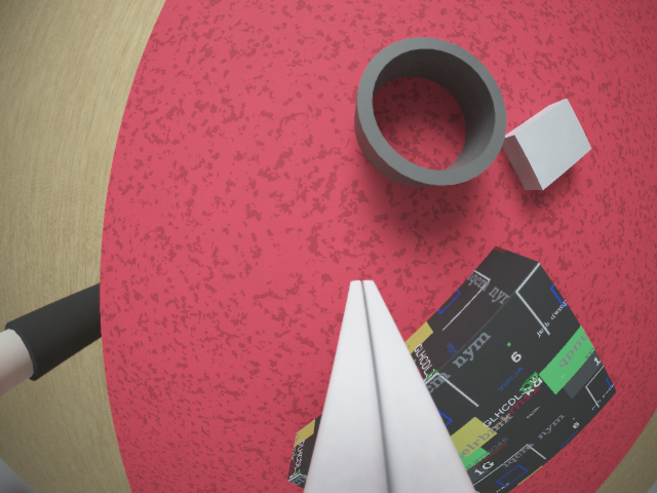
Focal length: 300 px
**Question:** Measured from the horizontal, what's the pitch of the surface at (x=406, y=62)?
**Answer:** 90 degrees

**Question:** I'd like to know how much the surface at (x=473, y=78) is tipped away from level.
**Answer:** 89 degrees

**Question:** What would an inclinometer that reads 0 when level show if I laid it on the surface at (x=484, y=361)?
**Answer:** 0 degrees

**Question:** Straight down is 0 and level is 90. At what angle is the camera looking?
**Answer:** 10 degrees

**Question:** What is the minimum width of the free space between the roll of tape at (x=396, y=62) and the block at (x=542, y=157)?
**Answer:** 20 mm

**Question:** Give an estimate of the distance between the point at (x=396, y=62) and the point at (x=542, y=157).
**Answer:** 124 mm

